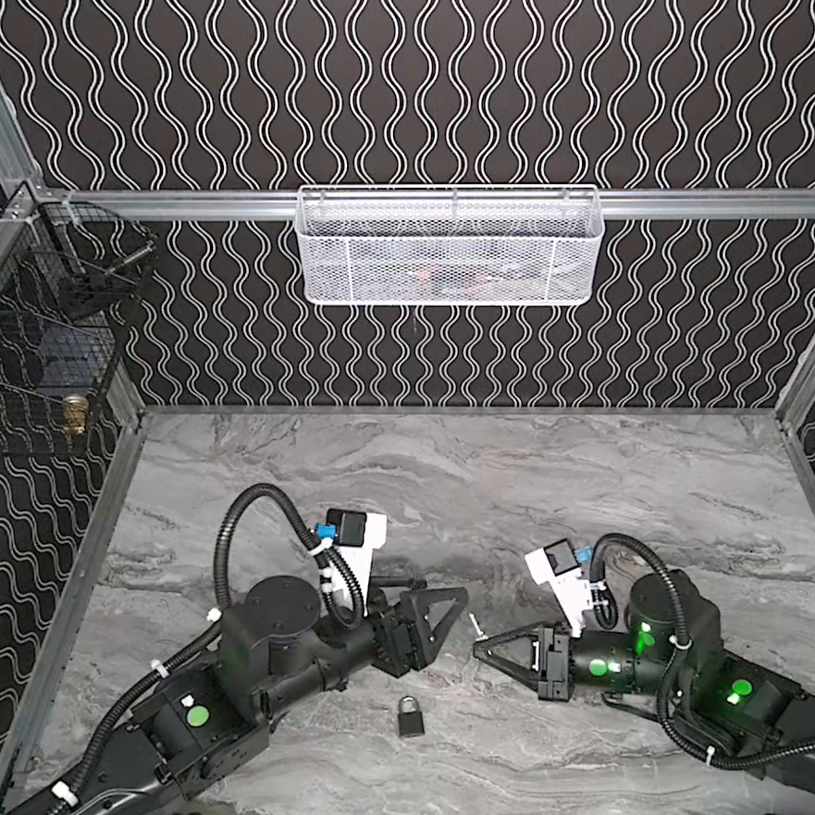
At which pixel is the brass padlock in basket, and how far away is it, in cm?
(73, 403), 82.6 cm
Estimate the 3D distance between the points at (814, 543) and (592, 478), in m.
0.34
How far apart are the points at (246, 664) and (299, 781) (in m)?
0.41
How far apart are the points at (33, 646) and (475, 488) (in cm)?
68.8
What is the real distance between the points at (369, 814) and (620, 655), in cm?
38.9
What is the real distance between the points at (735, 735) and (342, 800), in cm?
47.7
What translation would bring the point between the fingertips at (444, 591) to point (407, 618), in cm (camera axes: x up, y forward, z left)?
-1.2, -7.6, 3.4
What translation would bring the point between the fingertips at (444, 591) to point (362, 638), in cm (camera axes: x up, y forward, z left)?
-2.8, -8.2, 7.3
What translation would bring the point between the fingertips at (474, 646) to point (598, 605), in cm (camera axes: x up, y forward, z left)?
4.7, -3.4, -11.7
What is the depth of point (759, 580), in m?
1.01
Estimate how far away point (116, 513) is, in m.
1.09
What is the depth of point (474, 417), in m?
1.22
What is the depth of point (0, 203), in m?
0.90
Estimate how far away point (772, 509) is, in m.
1.09
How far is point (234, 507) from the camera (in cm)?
49.0
